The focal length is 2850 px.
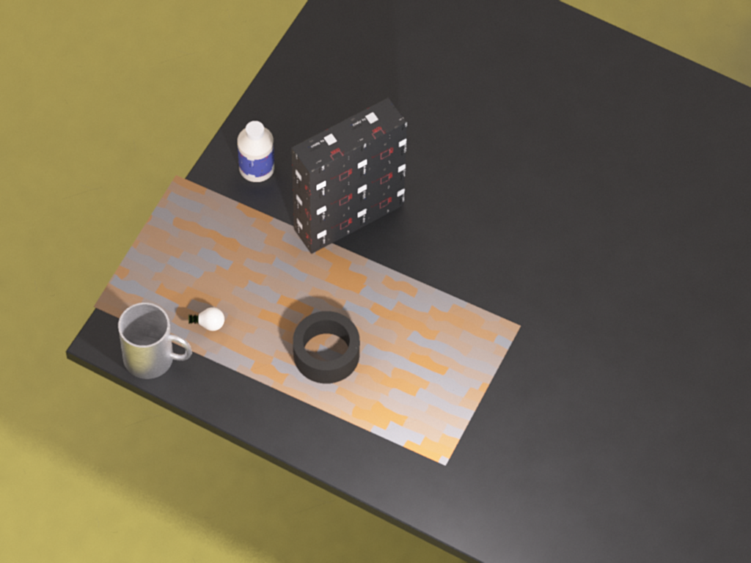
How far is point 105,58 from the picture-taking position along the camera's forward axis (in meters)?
5.847

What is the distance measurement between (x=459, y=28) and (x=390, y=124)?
46.7 centimetres

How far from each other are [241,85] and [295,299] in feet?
3.934

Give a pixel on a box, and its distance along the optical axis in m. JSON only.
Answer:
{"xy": [349, 175], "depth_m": 4.604}

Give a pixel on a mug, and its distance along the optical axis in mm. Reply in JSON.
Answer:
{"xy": [148, 341], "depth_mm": 4663}

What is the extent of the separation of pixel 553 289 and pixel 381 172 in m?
0.349

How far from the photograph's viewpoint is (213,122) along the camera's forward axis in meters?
5.772

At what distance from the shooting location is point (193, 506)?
17.564 feet

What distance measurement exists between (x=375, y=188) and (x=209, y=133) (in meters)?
1.128

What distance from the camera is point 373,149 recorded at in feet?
15.031

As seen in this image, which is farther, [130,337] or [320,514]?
[320,514]

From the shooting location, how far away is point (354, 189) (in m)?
4.653

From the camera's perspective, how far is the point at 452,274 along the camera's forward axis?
473.4 centimetres

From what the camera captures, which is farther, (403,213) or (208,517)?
(208,517)

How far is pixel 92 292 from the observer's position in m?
5.577

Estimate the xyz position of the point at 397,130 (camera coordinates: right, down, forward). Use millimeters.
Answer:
(36, -243, 4574)

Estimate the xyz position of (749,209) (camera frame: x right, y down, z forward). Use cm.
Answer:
(63.2, -12.2, 480.2)

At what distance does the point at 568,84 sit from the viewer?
4921 mm

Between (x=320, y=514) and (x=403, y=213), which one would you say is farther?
(x=320, y=514)
